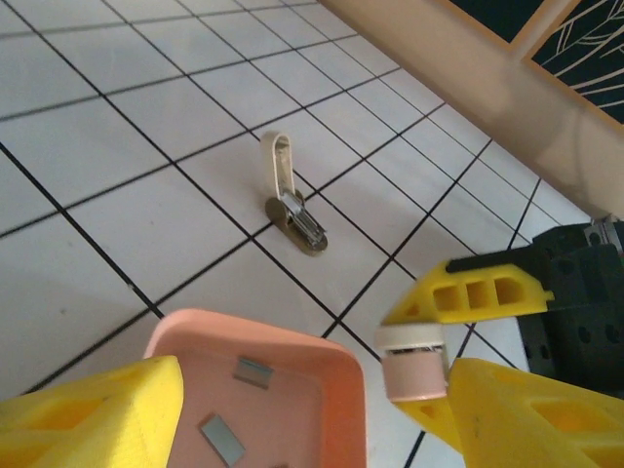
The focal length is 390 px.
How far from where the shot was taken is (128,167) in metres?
0.32

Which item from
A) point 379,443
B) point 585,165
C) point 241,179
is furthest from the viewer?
point 585,165

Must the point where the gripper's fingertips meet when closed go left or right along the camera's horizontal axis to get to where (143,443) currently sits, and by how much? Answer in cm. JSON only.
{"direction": "left", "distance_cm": 3.4}

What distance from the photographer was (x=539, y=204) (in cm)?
57.1

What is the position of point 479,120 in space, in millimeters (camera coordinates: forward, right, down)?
(702, 310, -212)

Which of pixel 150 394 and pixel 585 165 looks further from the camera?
pixel 585 165

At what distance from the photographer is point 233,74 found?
46.2 cm

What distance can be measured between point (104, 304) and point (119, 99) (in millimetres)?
214

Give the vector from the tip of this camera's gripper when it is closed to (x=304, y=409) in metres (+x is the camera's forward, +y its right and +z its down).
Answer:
(0.164, -0.005, 0.082)

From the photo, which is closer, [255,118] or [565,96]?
[255,118]

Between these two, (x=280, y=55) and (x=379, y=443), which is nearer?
(x=379, y=443)

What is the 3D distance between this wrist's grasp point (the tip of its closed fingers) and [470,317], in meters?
0.09

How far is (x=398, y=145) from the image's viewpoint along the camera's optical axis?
0.51 metres

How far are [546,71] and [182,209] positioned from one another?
619mm

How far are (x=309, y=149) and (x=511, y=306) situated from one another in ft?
1.05

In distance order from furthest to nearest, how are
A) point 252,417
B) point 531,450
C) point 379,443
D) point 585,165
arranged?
point 585,165
point 379,443
point 252,417
point 531,450

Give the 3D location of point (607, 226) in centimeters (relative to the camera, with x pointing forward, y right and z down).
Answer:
(15.4, 12.0, -0.4)

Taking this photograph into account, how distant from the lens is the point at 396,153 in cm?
49.9

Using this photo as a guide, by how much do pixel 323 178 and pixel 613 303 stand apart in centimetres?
30.1

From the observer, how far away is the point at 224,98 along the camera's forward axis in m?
0.43

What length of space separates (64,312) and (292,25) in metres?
0.54

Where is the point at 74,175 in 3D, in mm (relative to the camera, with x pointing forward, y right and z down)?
(298, -184, -47)

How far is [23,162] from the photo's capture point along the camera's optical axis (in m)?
0.29

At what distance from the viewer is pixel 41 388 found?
0.21m

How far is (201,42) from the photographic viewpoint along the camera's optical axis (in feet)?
1.57

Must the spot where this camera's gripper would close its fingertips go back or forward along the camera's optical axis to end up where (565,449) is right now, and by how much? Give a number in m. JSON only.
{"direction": "back", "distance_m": 0.038}

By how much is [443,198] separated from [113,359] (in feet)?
1.30
